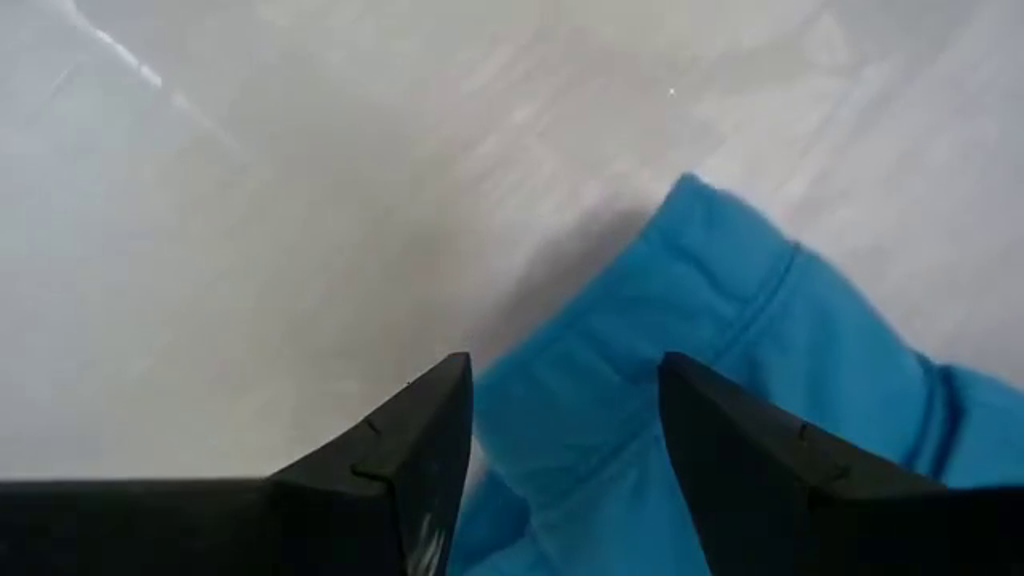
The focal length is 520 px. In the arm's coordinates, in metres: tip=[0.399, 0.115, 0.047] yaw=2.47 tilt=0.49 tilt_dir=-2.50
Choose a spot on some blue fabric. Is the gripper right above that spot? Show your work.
Blue fabric: at (720, 293)
Going straight down, the gripper lands at: (545, 373)
Offset right in the image ≈ 0.043 m
Offset up in the image ≈ 0.019 m
Image right, in the arm's axes = (cos(yaw), sin(yaw)) = (cos(2.47), sin(2.47)) = (-0.783, 0.622)
Image up, in the arm's axes = (-sin(yaw), cos(yaw)) = (-0.622, -0.783)
Move = offset right * image right + offset up * image up = 0.043 * (-0.783, 0.622) + 0.019 * (-0.622, -0.783) = (-0.045, 0.012) m
Goal = tip + move = (0.399, 0.115) + (-0.045, 0.012) = (0.354, 0.127) m
Length of the move = sqrt((-0.045)^2 + 0.012^2) = 0.047 m
Lined up (within 0.02 m)? 0.047 >= 0.02, so no
